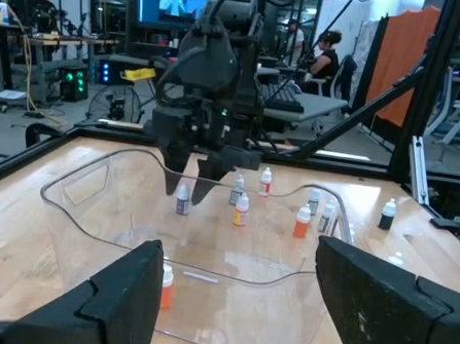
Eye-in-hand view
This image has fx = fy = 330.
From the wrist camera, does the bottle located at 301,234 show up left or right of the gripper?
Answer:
Right.
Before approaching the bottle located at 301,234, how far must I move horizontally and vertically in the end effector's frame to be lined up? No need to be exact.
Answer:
12 cm right / 17 cm down.
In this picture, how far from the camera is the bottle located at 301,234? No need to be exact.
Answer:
47 cm.
